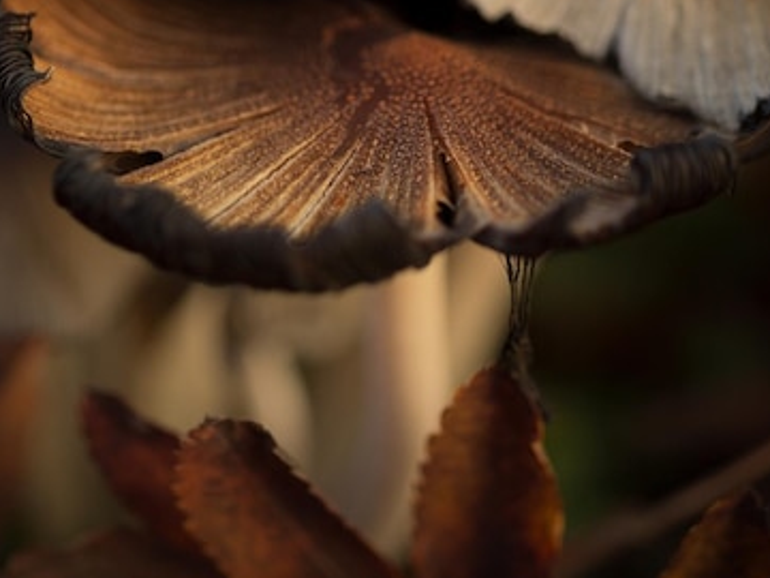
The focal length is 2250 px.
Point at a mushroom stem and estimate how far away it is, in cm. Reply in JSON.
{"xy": [396, 399], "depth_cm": 13.7}
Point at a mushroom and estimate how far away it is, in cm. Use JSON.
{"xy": [315, 118], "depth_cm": 10.8}
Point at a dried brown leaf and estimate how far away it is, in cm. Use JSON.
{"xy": [137, 465], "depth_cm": 11.3}
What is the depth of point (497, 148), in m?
0.11
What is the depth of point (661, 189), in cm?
9.7
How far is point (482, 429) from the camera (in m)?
0.11
